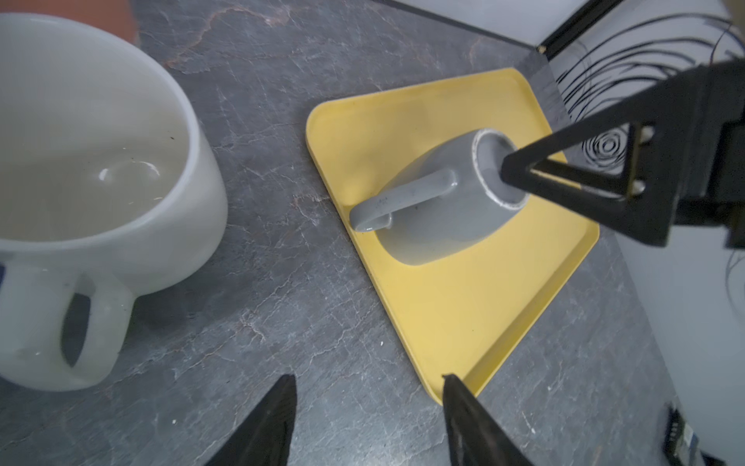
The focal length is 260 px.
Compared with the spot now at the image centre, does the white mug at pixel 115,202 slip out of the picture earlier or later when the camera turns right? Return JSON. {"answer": "earlier"}
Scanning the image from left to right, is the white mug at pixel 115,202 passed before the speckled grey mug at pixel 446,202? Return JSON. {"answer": "yes"}
